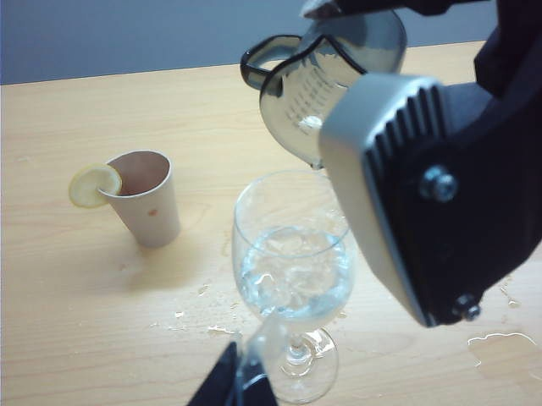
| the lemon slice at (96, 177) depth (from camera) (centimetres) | 37.8 |
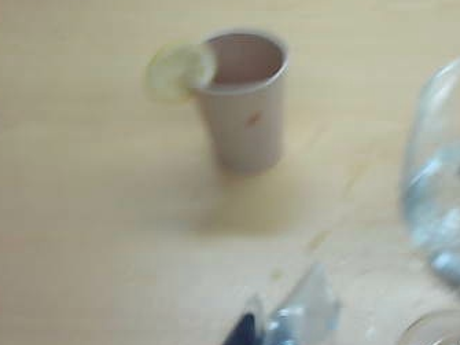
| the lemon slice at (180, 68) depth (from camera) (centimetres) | 42.0 |
